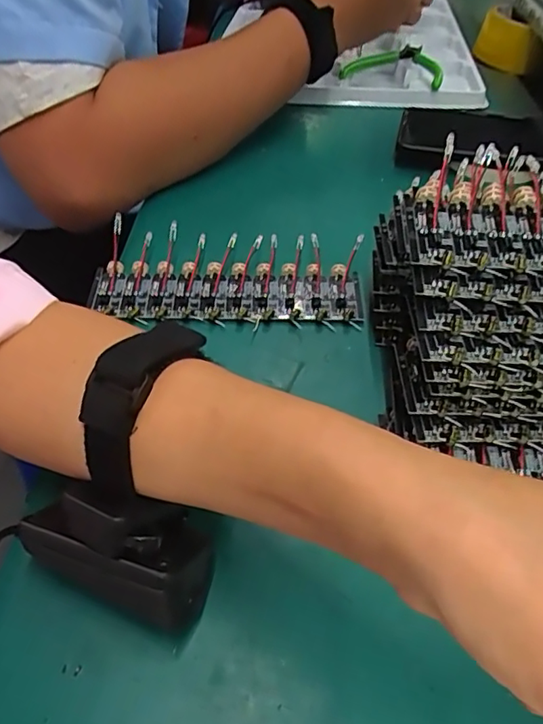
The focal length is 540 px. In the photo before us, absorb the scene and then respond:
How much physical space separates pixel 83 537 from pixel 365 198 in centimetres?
35.3

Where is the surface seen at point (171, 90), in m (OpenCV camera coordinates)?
(-0.074, -0.201, 0.401)

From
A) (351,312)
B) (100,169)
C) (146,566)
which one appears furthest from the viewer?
(100,169)

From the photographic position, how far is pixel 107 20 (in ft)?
1.202

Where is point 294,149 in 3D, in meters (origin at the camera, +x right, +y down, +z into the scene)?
(0.021, -0.190, 0.485)

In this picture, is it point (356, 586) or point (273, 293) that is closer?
point (356, 586)

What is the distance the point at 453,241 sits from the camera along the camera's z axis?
0.244 meters

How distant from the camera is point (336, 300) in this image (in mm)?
332

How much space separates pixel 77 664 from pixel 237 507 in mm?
92

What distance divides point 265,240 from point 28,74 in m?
0.177

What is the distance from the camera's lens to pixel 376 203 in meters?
0.444

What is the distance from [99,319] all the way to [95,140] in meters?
0.192

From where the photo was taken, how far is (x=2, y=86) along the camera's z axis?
33.9cm

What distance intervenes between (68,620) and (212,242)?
0.234 m

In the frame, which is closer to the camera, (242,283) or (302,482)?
(302,482)

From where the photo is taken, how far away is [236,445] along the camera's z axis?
0.164m

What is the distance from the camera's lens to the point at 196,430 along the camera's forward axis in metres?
0.174

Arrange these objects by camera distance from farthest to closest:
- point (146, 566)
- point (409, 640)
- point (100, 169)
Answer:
point (100, 169) > point (409, 640) > point (146, 566)

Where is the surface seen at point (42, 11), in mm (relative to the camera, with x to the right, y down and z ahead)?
(-138, -211, 327)

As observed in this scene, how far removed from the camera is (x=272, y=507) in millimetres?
164

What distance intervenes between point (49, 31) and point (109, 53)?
46 mm

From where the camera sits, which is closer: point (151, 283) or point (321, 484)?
point (321, 484)

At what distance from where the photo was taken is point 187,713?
0.625 ft
